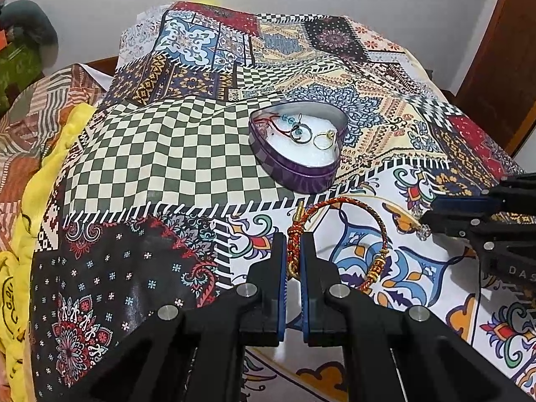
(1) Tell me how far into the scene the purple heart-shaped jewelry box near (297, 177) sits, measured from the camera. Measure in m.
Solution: 0.223 metres
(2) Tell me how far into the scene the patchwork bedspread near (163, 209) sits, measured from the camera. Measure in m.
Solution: 0.195 metres
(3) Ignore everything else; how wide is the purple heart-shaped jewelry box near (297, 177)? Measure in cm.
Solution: 8.7 centimetres
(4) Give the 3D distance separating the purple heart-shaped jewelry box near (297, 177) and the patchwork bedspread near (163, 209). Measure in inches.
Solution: 4.7 inches
